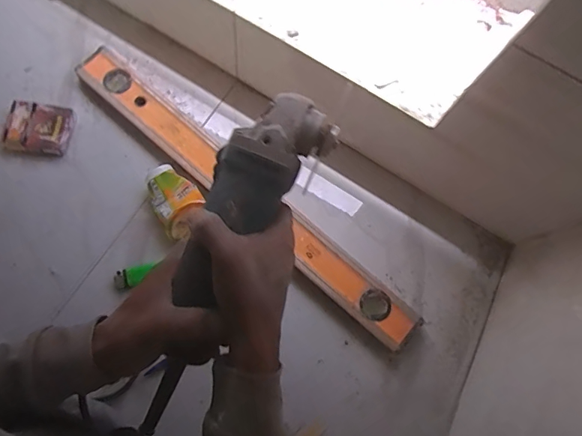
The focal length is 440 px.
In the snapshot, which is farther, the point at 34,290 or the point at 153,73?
the point at 153,73

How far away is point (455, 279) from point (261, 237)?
36.5 cm

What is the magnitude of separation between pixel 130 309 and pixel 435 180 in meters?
0.43

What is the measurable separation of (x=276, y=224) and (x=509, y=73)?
0.24 metres

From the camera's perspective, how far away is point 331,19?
1.92m

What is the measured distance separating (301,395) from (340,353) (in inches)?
2.86

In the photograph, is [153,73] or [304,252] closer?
[304,252]

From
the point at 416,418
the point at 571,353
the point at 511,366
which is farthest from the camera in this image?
the point at 416,418

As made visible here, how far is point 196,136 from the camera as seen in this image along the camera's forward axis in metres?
0.61

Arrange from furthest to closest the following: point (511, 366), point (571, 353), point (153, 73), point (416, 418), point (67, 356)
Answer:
point (153, 73), point (416, 418), point (511, 366), point (571, 353), point (67, 356)

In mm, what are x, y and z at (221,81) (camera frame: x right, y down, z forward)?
(-107, -211, 675)

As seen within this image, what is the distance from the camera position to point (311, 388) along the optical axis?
56.6cm

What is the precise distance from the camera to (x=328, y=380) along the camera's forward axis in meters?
0.57

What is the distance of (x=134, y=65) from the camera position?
66.5 cm

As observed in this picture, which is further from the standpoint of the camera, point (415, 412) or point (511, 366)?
point (415, 412)

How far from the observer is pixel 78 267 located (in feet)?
1.90

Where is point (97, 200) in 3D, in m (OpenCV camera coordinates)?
(-0.270, -0.025, 0.602)

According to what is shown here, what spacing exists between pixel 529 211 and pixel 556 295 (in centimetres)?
11.3

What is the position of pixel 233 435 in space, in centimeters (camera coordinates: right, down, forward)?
(-4.4, 16.5, 33.2)

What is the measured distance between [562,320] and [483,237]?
0.581 ft

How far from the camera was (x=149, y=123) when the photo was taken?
2.024 feet

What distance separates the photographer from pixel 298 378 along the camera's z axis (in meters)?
0.57

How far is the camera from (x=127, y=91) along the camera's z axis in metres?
0.62
